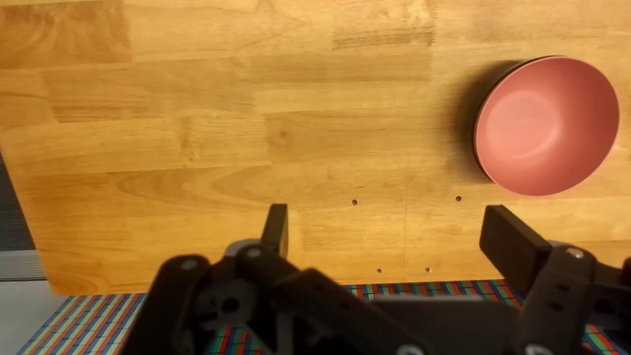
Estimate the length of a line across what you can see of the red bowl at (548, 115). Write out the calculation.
Physical span ~ 17.7 cm
Opposite edges: (513, 191), (579, 61)
Span in the image = sqrt((579 - 513)**2 + (191 - 61)**2) = 146 px
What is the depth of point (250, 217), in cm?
56.8
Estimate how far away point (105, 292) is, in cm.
61.2
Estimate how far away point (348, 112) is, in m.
0.512
